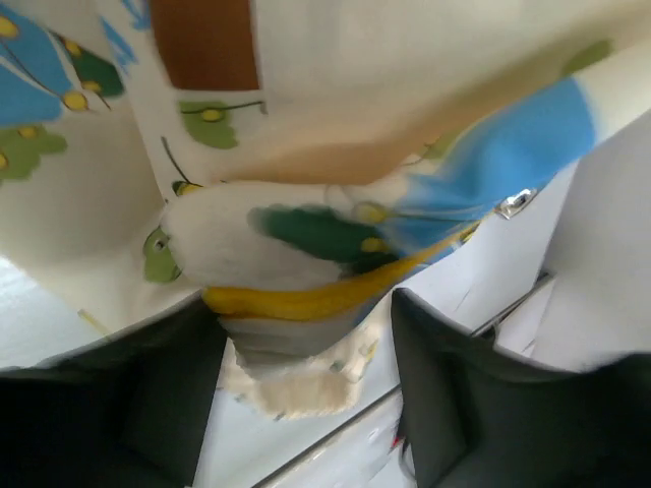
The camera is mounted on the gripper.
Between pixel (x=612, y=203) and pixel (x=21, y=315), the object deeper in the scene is pixel (x=612, y=203).
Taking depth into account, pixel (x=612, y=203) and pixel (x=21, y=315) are 68 cm apart.
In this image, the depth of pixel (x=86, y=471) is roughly 7 cm.
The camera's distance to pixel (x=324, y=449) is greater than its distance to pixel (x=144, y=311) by 18 cm.
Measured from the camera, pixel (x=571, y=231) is 62 cm away.
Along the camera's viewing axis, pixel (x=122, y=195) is 16 cm out.
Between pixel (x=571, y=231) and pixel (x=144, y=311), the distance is 65 cm.
